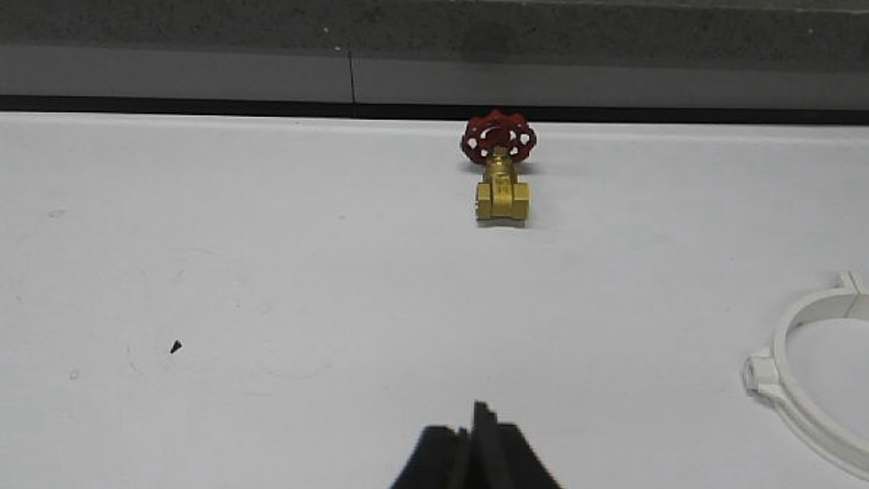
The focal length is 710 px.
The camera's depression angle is 43 degrees.
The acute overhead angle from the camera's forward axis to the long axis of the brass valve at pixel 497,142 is 8 degrees.
